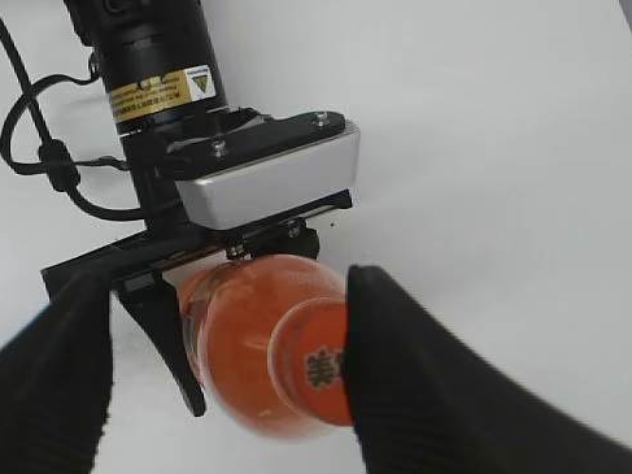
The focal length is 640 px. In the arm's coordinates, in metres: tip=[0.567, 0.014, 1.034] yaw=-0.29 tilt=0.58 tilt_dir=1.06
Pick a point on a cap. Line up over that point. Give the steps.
Cap: at (309, 349)
Going straight down, the gripper lands at: (180, 298)
Gap right in the picture ≈ 0.021 m
Gap up in the picture ≈ -0.008 m
Picture right, in the arm's axes = (cos(yaw), sin(yaw)) = (cos(-0.29), sin(-0.29)) = (0.958, -0.286)
Picture up, in the arm's axes = (-sin(yaw), cos(yaw)) = (0.286, 0.958)
Move = gap right × picture right + gap up × picture up = 0.021 × (0.958, -0.286) + (-0.008) × (0.286, 0.958) = (0.018, -0.014) m
New position = tip + move = (0.567, 0.014) + (0.018, -0.014) = (0.585, 0.000) m
Length of the move = √(0.018² + (-0.014)²) = 0.023 m
Lined up before moving (within 0.02 m)? 0.023 ≥ 0.02, so no
